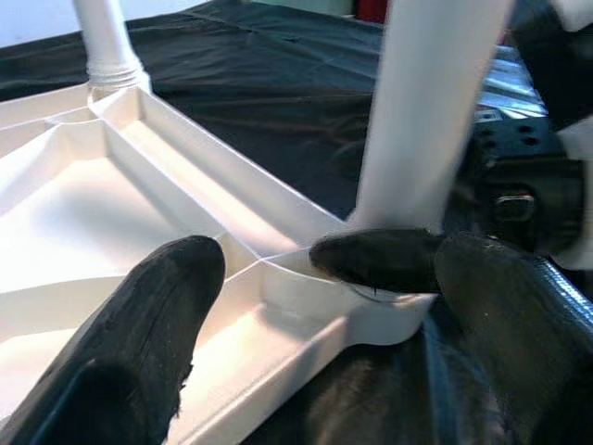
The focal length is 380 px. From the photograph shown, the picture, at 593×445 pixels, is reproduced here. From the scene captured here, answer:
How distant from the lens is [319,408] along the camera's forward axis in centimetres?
16.9

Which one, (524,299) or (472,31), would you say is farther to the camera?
(472,31)

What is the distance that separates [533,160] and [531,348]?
0.291 ft

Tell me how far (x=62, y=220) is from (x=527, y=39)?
255mm

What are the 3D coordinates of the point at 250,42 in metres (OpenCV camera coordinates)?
(-0.071, -0.262, 0.549)

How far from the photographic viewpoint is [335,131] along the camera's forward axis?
1.126ft

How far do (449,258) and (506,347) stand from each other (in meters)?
0.03

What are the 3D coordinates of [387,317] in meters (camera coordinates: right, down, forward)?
(0.042, 0.045, 0.178)

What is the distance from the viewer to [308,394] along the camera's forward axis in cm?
17.2

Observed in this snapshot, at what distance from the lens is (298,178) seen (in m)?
0.29

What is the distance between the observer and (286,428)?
6.34 inches

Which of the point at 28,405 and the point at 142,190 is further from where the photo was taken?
the point at 142,190

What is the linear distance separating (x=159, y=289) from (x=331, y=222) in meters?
0.14

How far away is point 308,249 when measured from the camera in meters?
0.18

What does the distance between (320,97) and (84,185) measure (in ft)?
0.79

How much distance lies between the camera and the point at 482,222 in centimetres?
14.7

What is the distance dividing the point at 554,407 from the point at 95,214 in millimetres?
249

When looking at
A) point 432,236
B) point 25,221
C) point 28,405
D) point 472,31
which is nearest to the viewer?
point 28,405

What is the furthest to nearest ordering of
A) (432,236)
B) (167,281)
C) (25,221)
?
(25,221) > (432,236) > (167,281)

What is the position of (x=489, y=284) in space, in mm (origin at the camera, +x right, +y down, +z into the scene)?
(39, 13, 77)

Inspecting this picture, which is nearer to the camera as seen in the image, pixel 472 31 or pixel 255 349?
pixel 472 31

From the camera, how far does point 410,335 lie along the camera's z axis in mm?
193

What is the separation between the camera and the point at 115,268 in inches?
8.00
